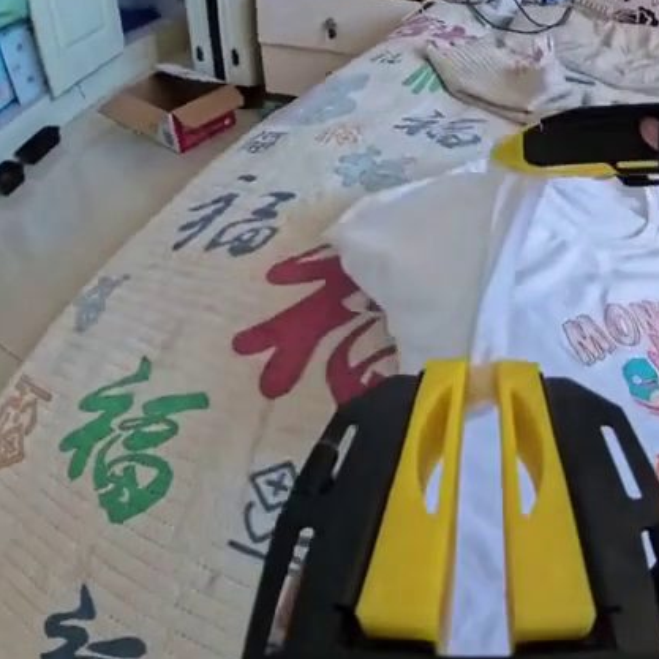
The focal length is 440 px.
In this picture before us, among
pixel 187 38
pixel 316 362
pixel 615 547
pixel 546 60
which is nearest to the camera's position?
pixel 615 547

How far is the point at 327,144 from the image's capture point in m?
0.481

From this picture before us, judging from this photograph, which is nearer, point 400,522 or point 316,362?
point 400,522

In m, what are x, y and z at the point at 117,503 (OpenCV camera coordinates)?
(-0.139, 0.102, 0.260)

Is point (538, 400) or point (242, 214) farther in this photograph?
point (242, 214)

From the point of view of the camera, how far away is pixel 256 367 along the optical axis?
30.8cm

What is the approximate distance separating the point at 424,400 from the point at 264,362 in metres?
0.219

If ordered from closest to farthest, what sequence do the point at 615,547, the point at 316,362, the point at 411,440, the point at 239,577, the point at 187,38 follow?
the point at 615,547
the point at 411,440
the point at 239,577
the point at 316,362
the point at 187,38

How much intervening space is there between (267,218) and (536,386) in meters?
0.350

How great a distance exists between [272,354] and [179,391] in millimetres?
69

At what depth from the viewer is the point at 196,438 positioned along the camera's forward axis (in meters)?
0.279

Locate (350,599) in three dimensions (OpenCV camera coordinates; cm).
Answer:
(0.1, 4.2, 6.4)

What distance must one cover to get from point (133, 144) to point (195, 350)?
53.12 inches

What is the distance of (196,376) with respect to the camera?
309mm

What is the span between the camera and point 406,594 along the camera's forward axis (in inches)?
2.44

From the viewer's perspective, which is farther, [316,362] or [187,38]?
[187,38]

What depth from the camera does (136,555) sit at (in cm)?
23.7

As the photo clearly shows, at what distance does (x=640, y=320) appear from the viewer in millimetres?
293

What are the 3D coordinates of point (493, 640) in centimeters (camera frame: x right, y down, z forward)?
(7.1, 15.8, 17.9)

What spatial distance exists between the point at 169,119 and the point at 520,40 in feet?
3.187

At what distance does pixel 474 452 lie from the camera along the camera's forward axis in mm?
246

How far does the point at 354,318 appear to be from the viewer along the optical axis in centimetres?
32.5
